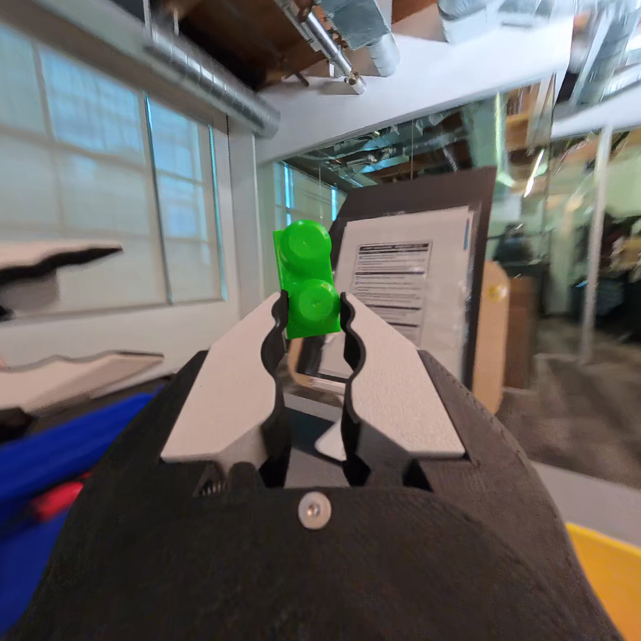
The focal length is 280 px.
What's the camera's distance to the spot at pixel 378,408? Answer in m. 0.074 m.
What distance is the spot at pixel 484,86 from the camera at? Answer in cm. 211.9 cm.
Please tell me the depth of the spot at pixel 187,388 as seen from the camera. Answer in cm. 8.0 cm.
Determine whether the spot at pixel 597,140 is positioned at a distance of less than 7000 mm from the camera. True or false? True.
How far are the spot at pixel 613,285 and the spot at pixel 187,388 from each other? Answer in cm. 549.8 cm.
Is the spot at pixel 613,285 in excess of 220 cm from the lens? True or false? True.
